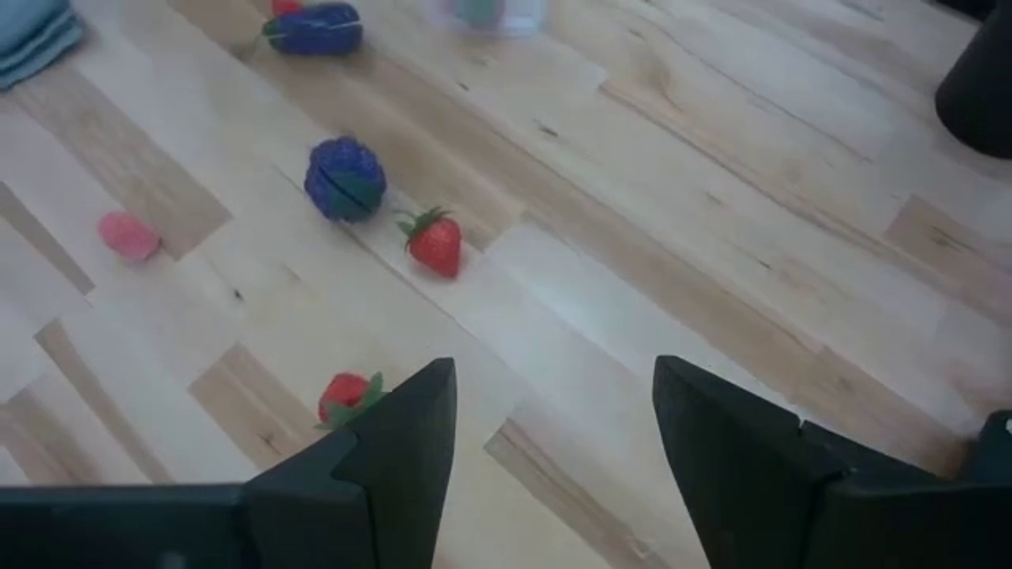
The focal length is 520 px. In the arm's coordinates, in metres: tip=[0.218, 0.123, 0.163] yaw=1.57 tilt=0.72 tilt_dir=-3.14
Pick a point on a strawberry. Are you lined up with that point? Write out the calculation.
Strawberry: pixel (434, 229)
Going straight down, the gripper lands at: (527, 443)
Offset right in the image ~ -0.056 m
Offset up in the image ~ 0.119 m
Image right, in the arm's axes = (cos(yaw), sin(yaw)) = (cos(1.57), sin(1.57)) = (0.001, 1.000)
Image up, in the arm's axes = (-sin(yaw), cos(yaw)) = (-1.000, 0.001)
Move = offset right * image right + offset up * image up = -0.056 * (0.001, 1.000) + 0.119 * (-1.000, 0.001) = (-0.119, -0.056) m
Goal = tip + move = (0.218, 0.123) + (-0.119, -0.056) = (0.099, 0.067) m
Distance to move = sqrt((-0.119)**2 + (-0.056)**2) = 0.132 m
Lined up (within 0.02 m)? 0.132 >= 0.02, so no
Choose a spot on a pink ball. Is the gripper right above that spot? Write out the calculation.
Pink ball: pixel (132, 239)
Going straight down, the gripper lands at: (527, 443)
Offset right in the image ~ -0.247 m
Offset up in the image ~ 0.119 m
Image right, in the arm's axes = (cos(yaw), sin(yaw)) = (cos(1.57), sin(1.57)) = (0.001, 1.000)
Image up, in the arm's axes = (-sin(yaw), cos(yaw)) = (-1.000, 0.001)
Move = offset right * image right + offset up * image up = -0.247 * (0.001, 1.000) + 0.119 * (-1.000, 0.001) = (-0.119, -0.247) m
Goal = tip + move = (0.218, 0.123) + (-0.119, -0.247) = (0.099, -0.124) m
Distance to move = sqrt((-0.119)**2 + (-0.247)**2) = 0.274 m
Lined up (within 0.02 m)? 0.274 >= 0.02, so no
